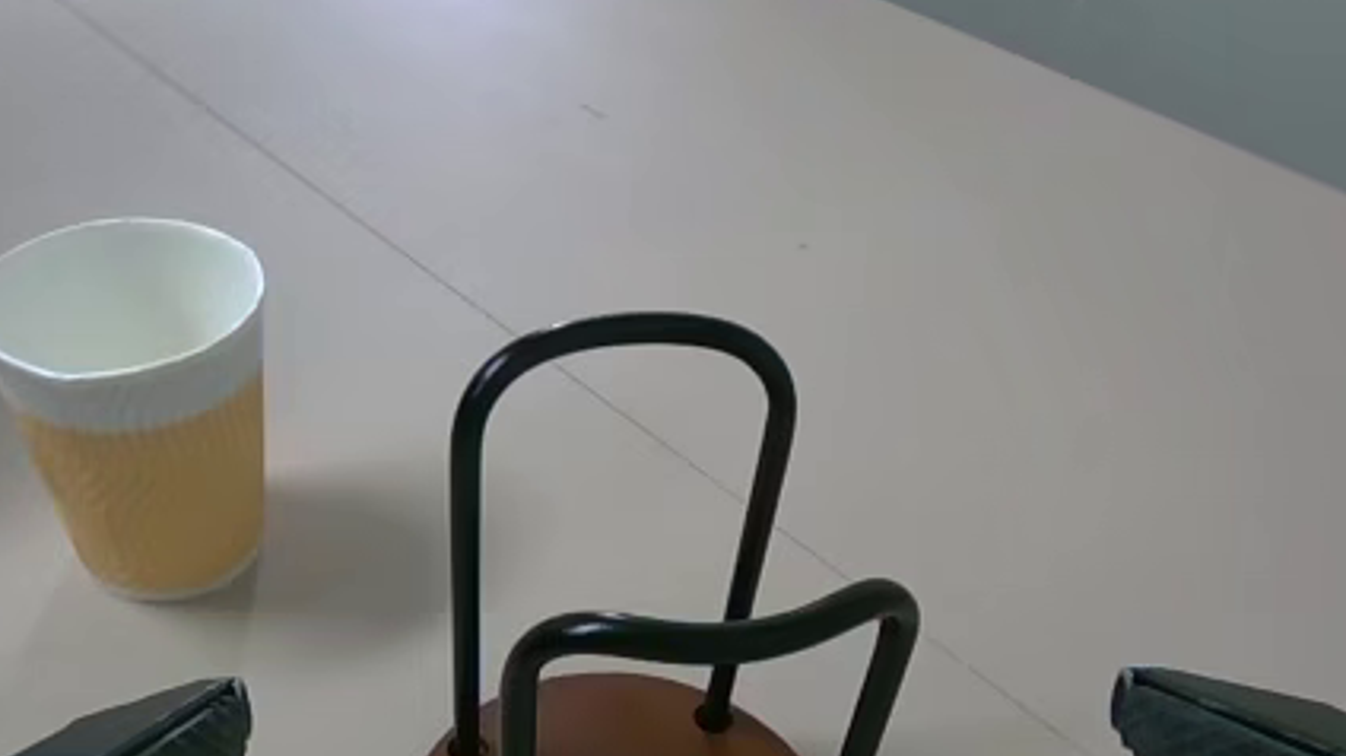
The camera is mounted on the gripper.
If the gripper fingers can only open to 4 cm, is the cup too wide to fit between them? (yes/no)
Yes

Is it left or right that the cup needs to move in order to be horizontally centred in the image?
Right

